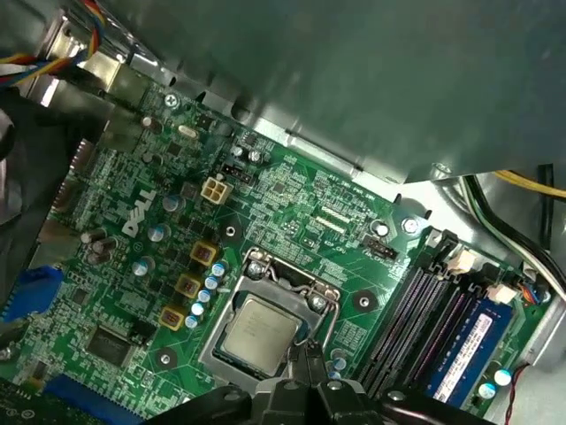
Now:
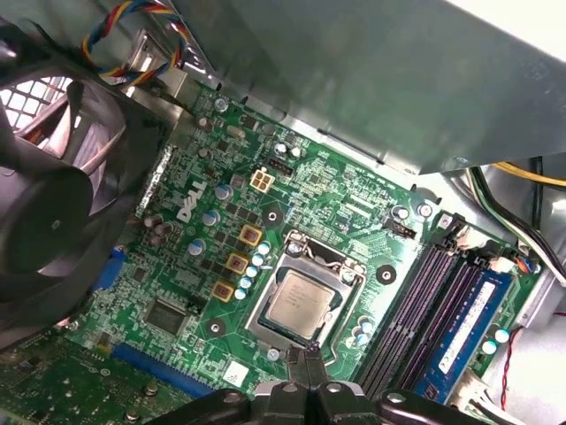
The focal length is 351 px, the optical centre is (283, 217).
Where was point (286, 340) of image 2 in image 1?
[246, 376]
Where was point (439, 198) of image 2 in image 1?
[429, 211]
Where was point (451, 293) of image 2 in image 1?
[441, 325]
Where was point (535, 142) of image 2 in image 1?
[532, 145]
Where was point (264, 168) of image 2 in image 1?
[221, 175]
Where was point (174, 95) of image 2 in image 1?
[107, 88]
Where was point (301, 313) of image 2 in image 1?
[262, 346]
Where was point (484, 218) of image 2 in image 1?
[482, 235]
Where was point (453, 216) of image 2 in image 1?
[442, 234]
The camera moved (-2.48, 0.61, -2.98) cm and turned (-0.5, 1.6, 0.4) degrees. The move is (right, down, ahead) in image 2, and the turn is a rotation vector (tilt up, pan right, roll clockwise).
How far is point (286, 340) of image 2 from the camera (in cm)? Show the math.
Match in image 1: (246, 376)
Lens distortion: small
Corrected for the turn = (246, 376) rotated by (0.5, -1.6, -0.4) degrees = (237, 373)
Disparity in x = 237 - 286 = -49 px
Pixels from centre = 237 - 283 = -46 px
Depth = (focal length * move right - pixels from centre * move ahead) / disparity = (351 * (-2.48) - (-46) * (-2.98)) / (-49) = (-870.48 - 137.08) / (-49) = -1007.56 / (-49) = 20.6 cm
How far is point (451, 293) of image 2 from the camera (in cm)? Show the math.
Match in image 1: (441, 325)
Lens distortion: small
Corrected for the turn = (441, 325) rotated by (0.5, -1.6, -0.4) degrees = (430, 319)
Disparity in y = 319 - 293 = 26 px
Pixels from centre = 319 - 217 = 102 px
Depth = (focal length * move down - pixels from centre * move ahead) / disparity = (351 * 0.61 - 102 * (-2.98)) / 26 = (214.11 - (-303.96)) / 26 = 518.07 / 26 = 19.9 cm
